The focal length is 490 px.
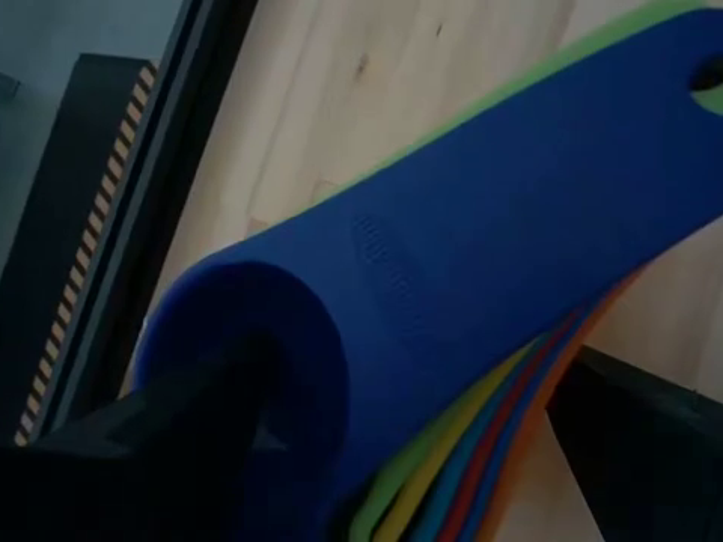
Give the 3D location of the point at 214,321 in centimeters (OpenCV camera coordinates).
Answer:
(-2.9, 1.0, 9.6)

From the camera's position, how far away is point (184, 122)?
0.199m

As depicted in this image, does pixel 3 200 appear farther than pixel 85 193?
Yes

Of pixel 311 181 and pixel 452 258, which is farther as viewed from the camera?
pixel 311 181

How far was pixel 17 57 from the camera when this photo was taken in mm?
2068

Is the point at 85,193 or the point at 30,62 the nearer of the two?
the point at 85,193

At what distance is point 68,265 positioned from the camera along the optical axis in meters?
1.640

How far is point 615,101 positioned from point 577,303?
0.107 ft

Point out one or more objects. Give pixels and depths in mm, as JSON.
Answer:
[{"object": "blue cup", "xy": [487, 226], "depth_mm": 75}]

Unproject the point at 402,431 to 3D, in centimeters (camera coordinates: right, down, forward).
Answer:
(0.6, 2.5, 7.4)

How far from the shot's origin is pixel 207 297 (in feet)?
0.304

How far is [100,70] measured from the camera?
5.788ft

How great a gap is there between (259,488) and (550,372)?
0.057 m

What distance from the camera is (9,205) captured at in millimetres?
1888

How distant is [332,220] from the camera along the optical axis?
80mm

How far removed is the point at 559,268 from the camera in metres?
0.074

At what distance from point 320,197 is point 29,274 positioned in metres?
1.957

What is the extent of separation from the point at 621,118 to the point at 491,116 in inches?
0.79
